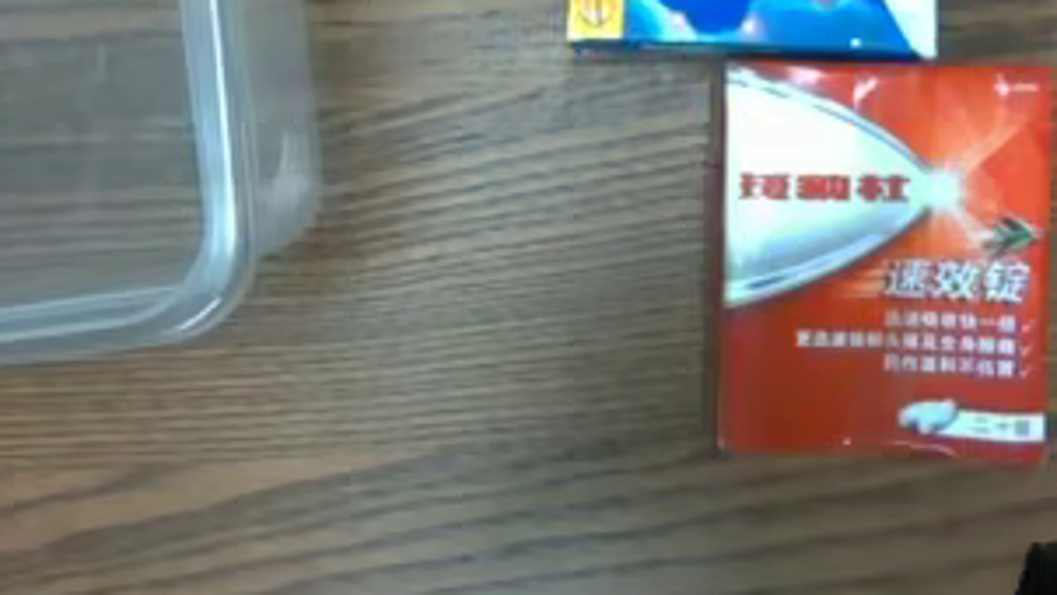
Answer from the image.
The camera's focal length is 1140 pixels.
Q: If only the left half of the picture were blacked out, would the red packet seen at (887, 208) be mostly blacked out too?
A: no
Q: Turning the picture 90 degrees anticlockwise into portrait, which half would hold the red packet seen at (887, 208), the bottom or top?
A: top
